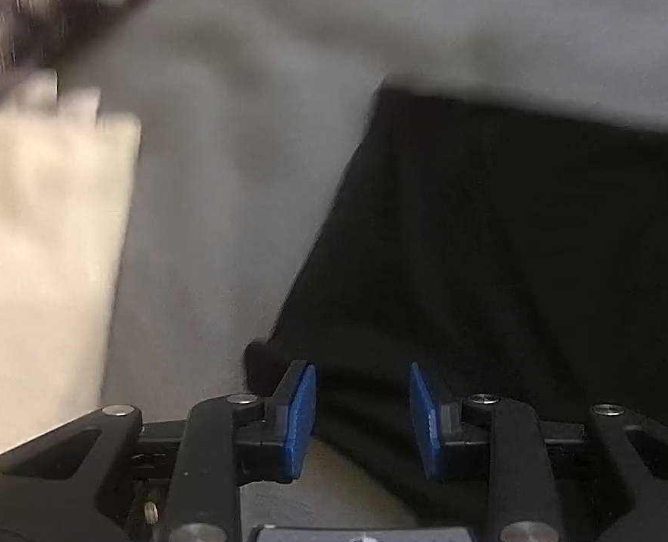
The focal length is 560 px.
Q: What's the additional depth of the point at (x=48, y=194) compared with the point at (x=387, y=231)?
A: 62 mm
Q: What's the additional depth of the point at (x=329, y=224) compared with the point at (x=474, y=378)?
A: 46 mm
Q: What's the additional depth of the point at (x=565, y=26) compared with the point at (x=609, y=336)?
A: 39 mm
